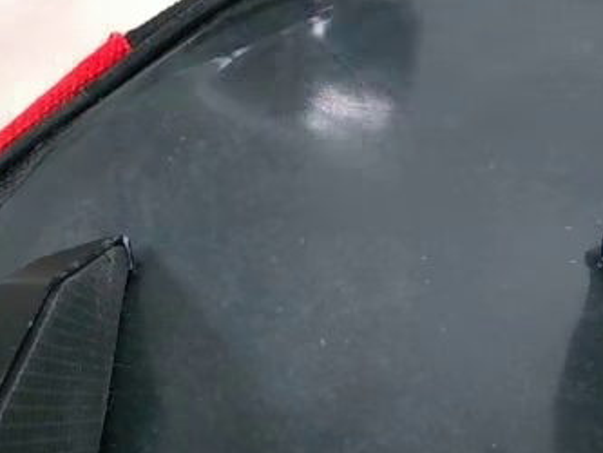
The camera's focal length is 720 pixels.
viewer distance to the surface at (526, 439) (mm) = 100
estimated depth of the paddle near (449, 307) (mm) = 103
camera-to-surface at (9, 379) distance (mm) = 65
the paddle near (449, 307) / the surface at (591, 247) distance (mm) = 24
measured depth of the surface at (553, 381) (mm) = 102
